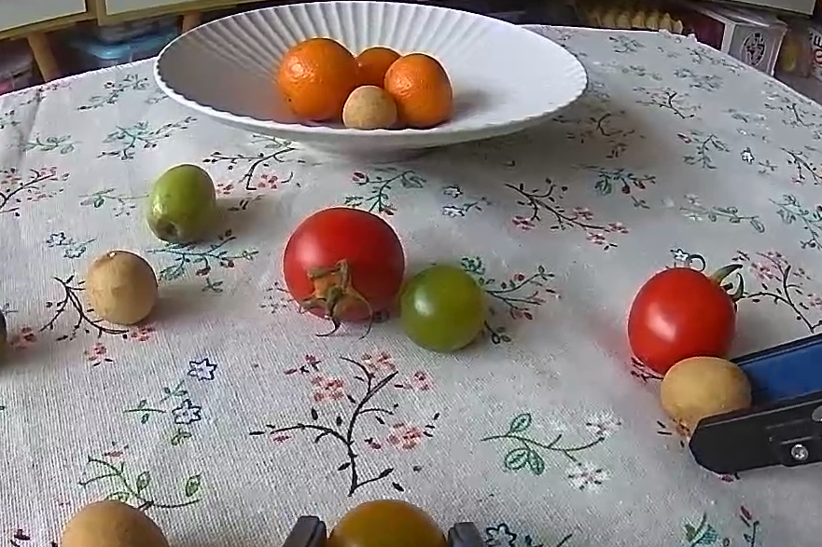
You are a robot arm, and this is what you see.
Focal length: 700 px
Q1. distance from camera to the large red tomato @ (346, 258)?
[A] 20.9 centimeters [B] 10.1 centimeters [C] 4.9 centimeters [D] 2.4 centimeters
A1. A

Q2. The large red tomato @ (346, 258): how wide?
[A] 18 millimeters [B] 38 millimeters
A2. B

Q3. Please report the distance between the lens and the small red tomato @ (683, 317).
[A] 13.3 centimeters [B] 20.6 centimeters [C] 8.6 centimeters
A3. B

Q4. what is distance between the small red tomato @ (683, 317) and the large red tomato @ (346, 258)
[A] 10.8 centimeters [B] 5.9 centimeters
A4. A

